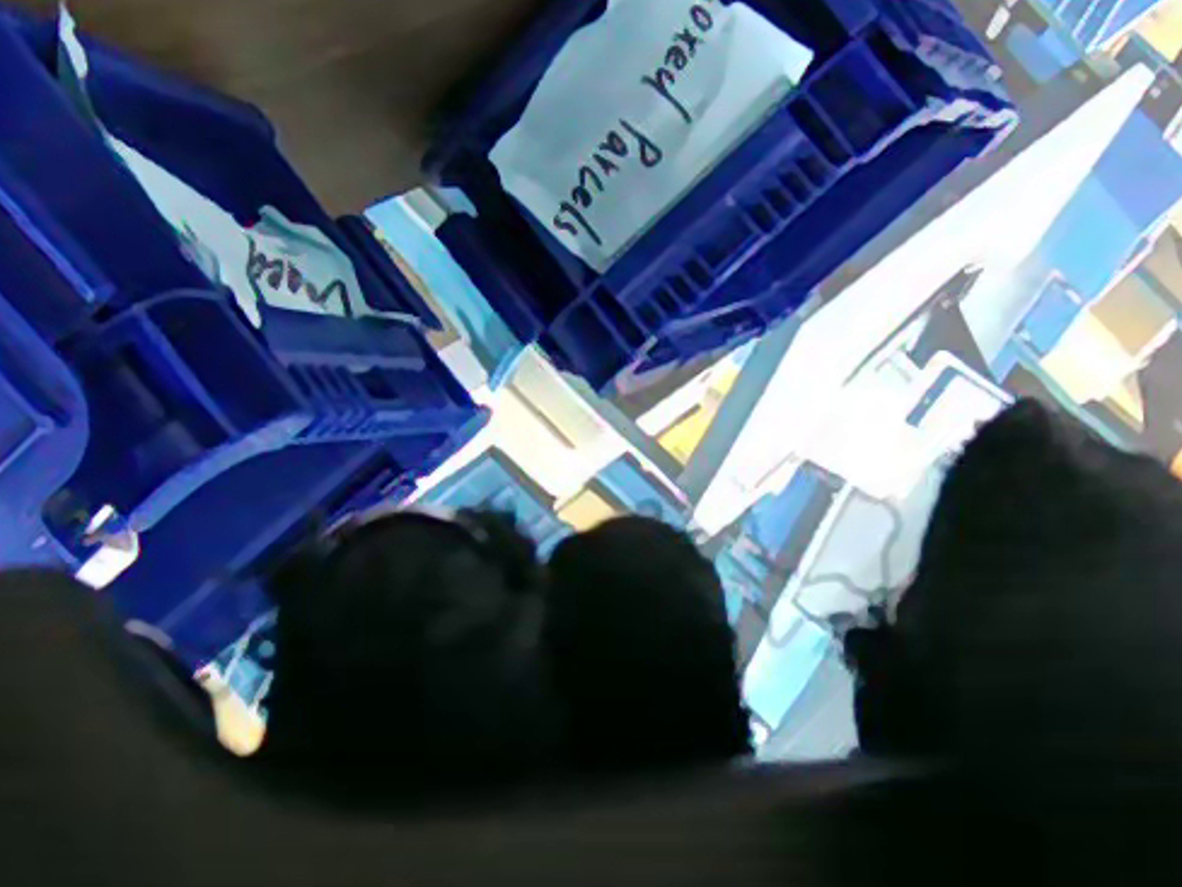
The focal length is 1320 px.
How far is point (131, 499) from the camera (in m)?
0.284
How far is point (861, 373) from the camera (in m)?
0.867
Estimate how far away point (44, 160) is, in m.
0.304
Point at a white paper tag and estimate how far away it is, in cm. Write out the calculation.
Pixel: (680, 66)
Endpoints: (566, 45), (709, 168)
Span in the image = sqrt((709 - 566)**2 + (168 - 45)**2) = 189 px
Real span ~ 7.9 cm
Depth = focal length * real span / span in the image = 1320 * 7.9 / 189 = 55.2 cm
